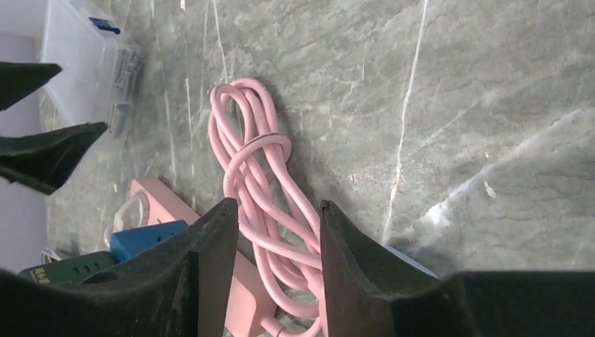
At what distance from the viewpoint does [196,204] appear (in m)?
0.36

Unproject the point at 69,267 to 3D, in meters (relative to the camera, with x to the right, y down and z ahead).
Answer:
(-0.153, 0.066, 0.256)

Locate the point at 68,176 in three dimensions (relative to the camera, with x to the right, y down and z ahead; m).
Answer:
(-0.226, 0.007, 0.376)

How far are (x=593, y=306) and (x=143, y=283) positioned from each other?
0.208ft

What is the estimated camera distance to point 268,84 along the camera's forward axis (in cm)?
28.5

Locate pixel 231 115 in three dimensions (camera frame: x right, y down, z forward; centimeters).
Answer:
(-5.4, -4.4, 31.6)

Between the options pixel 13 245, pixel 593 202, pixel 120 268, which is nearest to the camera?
pixel 120 268

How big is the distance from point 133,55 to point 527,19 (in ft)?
1.26

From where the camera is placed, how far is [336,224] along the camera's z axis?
11.3 cm

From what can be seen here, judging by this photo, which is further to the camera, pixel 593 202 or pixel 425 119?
pixel 425 119

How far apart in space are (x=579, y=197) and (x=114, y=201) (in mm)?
480

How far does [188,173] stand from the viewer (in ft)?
1.20

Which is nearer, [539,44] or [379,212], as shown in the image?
[539,44]

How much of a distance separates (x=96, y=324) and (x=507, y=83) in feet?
0.62

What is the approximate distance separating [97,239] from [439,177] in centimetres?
49.6

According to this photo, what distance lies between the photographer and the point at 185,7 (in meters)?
0.35

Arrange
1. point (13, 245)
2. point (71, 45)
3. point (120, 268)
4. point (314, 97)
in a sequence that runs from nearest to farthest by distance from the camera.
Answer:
point (120, 268), point (314, 97), point (71, 45), point (13, 245)

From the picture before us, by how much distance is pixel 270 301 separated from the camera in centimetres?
28.3

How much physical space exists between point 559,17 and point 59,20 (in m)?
0.58

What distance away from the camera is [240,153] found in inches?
9.82

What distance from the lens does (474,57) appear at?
0.613 ft

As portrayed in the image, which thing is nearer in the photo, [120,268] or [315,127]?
[120,268]

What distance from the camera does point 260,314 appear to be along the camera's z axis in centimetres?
27.7
